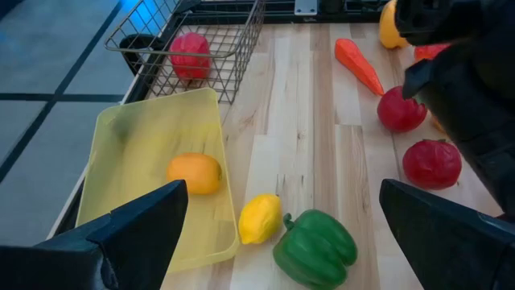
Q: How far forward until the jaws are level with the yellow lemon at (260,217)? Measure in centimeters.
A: 16.9
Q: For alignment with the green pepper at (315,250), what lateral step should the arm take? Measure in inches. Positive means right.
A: 1.8
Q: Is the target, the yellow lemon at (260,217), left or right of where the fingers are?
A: left
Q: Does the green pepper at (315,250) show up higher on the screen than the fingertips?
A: no
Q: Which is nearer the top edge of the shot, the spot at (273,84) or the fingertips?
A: the spot at (273,84)
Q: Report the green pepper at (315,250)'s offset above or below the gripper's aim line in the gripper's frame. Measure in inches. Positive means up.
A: -5.2
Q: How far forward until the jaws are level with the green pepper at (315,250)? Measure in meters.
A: 0.115
